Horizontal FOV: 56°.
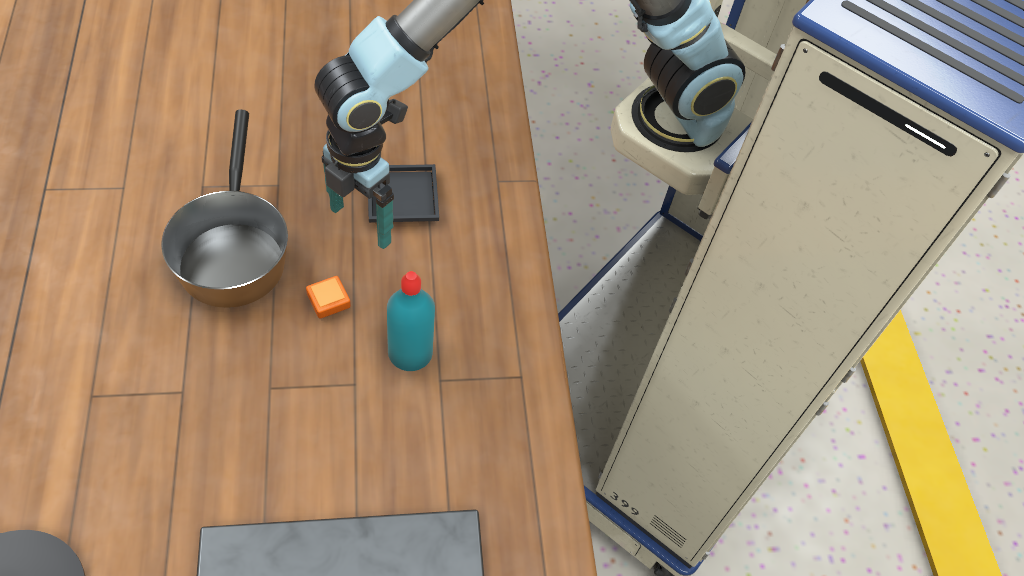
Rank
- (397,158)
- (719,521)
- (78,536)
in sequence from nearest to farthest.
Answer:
(78,536) → (397,158) → (719,521)

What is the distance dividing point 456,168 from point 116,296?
0.571 meters

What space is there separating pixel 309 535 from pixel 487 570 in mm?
234

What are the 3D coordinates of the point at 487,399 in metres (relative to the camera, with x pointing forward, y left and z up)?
(1.389, 0.035, -0.160)

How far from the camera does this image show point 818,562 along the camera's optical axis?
2.189 meters

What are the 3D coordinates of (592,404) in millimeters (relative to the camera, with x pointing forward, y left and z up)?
(2179, -182, -263)

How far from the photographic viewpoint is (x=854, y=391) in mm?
2450

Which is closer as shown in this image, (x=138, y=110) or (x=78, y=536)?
(x=78, y=536)

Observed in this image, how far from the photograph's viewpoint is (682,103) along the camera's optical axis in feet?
4.517

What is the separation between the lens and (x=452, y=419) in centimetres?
136.6

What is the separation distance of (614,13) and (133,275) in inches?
84.20

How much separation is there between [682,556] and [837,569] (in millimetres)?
464

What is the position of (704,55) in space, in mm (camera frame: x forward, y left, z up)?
(1321, -263, 318)

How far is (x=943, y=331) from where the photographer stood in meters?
2.580

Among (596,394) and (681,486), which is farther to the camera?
(596,394)

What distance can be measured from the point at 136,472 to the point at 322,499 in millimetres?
249

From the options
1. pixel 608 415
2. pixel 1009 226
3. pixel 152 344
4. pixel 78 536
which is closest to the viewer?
pixel 78 536

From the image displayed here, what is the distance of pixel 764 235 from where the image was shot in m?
1.214

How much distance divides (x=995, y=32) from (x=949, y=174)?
158 millimetres

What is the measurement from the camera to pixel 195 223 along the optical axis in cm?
147.6

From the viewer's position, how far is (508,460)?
133.9cm

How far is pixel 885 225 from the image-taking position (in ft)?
3.540

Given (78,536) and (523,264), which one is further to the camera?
(523,264)
